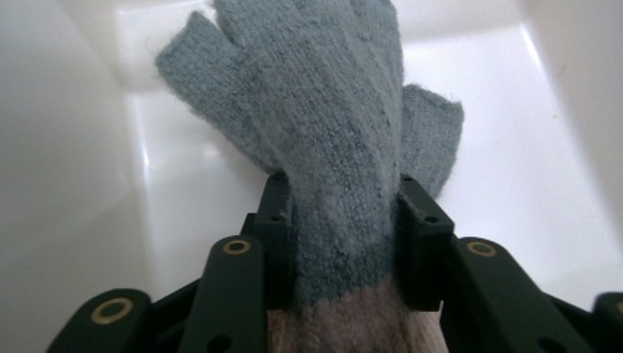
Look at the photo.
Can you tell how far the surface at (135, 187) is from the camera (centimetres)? 14.2
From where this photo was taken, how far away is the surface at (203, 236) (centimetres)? 14.1
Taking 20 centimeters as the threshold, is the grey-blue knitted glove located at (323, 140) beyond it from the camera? No.
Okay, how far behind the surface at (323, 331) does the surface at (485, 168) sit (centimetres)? 7.9
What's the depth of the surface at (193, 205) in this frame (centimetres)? 14.3
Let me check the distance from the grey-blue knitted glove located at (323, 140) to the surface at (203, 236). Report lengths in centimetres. 8.5
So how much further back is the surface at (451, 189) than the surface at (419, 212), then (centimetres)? 7.2
